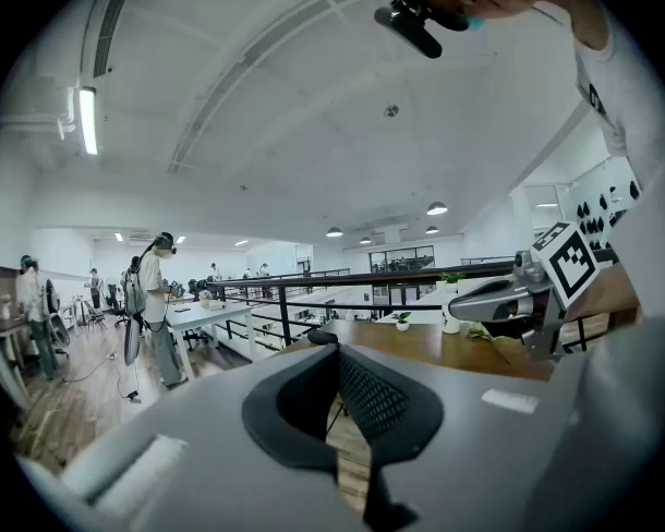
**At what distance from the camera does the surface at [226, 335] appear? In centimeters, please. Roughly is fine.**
234 centimeters.

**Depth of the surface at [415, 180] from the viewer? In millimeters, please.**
3666 millimeters.

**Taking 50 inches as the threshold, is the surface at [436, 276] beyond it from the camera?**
No.

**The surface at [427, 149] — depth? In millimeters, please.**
2638 millimeters.

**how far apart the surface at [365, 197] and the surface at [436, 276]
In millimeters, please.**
4359 millimeters.

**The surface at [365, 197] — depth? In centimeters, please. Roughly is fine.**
463 centimeters.

